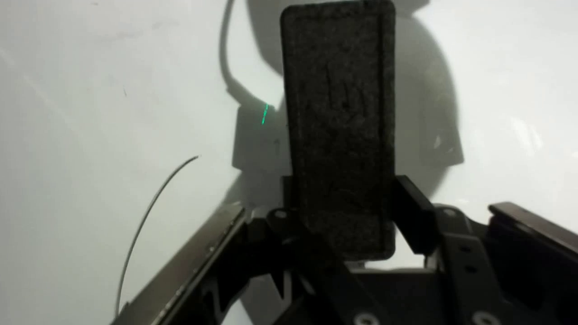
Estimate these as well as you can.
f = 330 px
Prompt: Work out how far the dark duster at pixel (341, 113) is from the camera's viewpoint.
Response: 0.147 meters

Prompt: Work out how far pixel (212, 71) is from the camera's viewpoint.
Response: 0.260 meters

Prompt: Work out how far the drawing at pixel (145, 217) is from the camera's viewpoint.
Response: 0.216 meters

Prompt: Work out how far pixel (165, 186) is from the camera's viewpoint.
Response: 0.224 meters

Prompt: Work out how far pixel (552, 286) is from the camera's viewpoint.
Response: 0.098 meters

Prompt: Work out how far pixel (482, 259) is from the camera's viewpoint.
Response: 0.093 meters

